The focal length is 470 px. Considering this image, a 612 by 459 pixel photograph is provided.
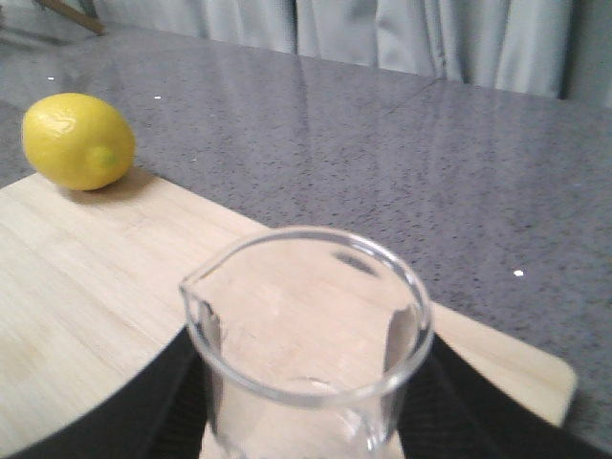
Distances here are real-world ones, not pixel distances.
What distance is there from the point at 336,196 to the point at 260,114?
0.18 m

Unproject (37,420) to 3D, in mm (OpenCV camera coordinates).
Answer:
(-107, 79, 186)

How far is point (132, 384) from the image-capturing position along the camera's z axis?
81 millimetres

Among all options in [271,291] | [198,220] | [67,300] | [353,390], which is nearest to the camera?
[353,390]

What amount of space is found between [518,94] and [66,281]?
42.1cm

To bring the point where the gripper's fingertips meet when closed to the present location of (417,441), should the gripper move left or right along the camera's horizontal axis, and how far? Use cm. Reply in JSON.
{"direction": "right", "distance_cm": 2.1}

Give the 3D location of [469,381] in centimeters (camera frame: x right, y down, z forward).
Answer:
(2.8, 2.9, 8.4)

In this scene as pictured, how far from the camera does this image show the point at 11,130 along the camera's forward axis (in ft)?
1.57

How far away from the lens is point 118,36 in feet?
2.55

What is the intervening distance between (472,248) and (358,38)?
0.36 m

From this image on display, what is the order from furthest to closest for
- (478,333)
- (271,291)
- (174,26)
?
(174,26) > (478,333) > (271,291)

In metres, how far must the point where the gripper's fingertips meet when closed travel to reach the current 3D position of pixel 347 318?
0.01

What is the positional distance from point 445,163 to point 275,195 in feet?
0.43

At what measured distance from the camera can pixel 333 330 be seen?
12.2 cm

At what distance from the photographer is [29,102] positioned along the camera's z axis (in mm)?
546

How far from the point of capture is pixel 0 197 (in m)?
0.33

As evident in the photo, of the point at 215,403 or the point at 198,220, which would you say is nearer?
the point at 215,403

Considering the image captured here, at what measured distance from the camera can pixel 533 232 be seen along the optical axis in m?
0.28

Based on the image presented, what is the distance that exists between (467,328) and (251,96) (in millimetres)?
384

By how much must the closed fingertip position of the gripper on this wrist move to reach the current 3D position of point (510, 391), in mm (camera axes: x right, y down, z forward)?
(75, 33, 61)

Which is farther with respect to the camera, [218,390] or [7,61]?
[7,61]

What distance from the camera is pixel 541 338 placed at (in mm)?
219

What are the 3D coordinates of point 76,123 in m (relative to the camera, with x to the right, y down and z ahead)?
(-0.144, -0.059, 0.292)

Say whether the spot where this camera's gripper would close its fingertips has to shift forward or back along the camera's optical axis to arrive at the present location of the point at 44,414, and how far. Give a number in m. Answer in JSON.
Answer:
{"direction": "forward", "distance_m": 0.071}

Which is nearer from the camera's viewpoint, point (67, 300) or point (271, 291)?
point (271, 291)

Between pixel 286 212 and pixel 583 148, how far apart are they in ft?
0.77

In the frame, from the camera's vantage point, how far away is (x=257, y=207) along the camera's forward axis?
1.087 feet
